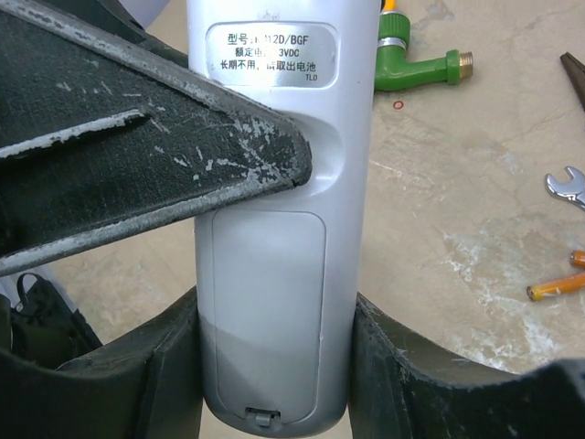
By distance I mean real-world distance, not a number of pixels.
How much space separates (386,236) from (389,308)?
0.06 metres

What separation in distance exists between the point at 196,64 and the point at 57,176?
1.61 inches

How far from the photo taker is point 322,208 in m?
0.10

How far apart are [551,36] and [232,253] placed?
1.212ft

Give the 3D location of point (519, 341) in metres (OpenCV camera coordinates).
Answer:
(0.152, 0.082, 0.267)

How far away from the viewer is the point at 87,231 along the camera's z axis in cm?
8.6

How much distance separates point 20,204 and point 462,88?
0.35 m

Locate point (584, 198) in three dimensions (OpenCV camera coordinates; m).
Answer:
(0.205, -0.014, 0.281)

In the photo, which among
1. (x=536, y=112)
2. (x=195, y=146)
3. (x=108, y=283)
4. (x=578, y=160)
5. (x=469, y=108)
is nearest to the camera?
(x=195, y=146)

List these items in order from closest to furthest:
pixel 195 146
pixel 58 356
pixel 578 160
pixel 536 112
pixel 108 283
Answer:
pixel 195 146 < pixel 578 160 < pixel 536 112 < pixel 58 356 < pixel 108 283

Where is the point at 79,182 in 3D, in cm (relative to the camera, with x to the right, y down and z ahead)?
(-4.8, -0.8, 8.8)

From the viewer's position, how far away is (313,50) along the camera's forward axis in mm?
87

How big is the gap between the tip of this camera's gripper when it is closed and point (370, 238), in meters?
0.19

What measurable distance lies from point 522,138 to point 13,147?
337 mm

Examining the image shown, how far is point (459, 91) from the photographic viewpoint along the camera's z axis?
347 millimetres

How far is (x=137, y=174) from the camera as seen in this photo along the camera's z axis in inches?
3.38

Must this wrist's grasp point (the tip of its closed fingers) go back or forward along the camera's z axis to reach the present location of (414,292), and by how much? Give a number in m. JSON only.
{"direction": "forward", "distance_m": 0.153}

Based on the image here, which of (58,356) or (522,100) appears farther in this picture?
(58,356)

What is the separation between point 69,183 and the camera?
0.09 m

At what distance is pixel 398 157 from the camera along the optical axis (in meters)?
0.34

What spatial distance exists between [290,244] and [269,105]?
3.3 cm

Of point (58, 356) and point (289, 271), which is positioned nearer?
point (289, 271)

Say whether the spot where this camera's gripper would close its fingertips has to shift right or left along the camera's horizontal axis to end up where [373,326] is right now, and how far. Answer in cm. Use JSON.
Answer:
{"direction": "right", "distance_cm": 2.6}

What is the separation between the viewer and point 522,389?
41 mm

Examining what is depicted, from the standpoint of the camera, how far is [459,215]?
1.017 feet

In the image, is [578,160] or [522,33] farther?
[522,33]

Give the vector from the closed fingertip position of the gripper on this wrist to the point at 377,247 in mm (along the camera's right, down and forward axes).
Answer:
(74, -5, 176)
